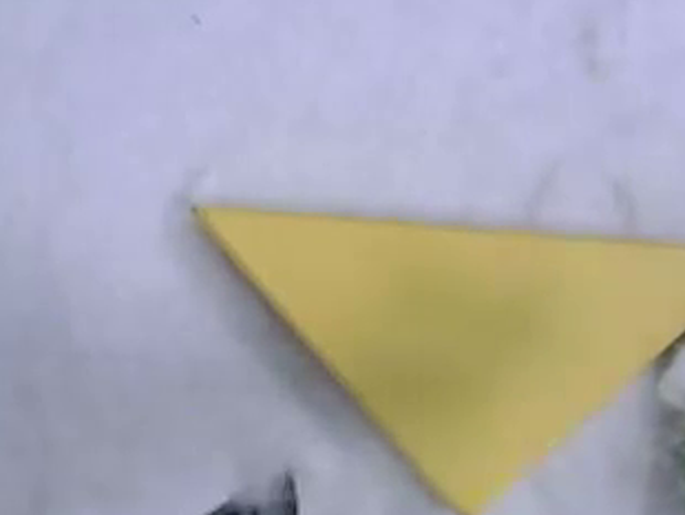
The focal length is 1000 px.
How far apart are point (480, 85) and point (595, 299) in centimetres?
3.8

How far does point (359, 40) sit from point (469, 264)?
3.9 centimetres

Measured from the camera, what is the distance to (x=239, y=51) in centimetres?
15.6

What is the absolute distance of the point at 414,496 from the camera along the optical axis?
0.154 m

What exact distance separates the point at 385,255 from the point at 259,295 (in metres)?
0.021

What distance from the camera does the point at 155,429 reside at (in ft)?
0.497

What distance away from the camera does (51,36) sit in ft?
0.504

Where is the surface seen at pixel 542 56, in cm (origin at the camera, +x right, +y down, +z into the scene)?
(3.1, -3.1, 16.0)

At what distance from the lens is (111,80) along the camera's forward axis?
154 millimetres

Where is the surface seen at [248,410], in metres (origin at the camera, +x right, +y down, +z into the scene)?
(-0.014, 0.023, 0.153)

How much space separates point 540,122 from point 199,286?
59mm

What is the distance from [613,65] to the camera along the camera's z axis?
0.530 ft

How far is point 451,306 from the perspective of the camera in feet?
0.485

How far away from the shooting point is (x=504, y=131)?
159 mm

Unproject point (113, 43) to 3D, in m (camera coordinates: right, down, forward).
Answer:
(-0.035, -0.032, 0.154)

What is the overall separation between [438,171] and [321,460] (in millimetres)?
49

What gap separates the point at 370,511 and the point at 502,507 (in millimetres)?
21

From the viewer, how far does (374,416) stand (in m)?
0.146
